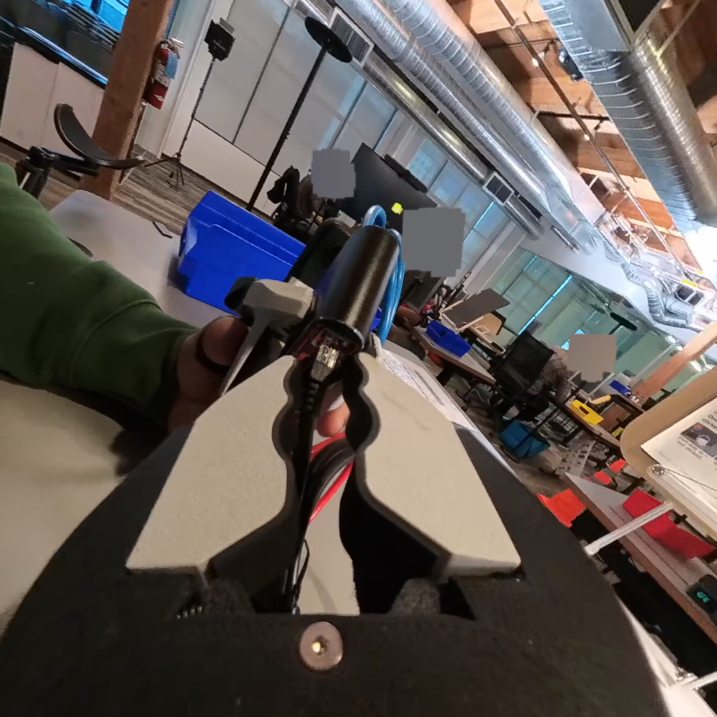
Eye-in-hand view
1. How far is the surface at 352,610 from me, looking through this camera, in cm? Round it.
Approximately 24 cm.
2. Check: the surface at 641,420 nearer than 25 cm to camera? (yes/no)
No.
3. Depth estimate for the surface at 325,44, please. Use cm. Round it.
Maybe 296 cm.
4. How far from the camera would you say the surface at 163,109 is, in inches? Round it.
Somewhere near 193 in.
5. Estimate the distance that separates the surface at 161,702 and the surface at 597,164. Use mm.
Estimated: 6719 mm.
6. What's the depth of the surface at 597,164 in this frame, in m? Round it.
About 5.43 m.
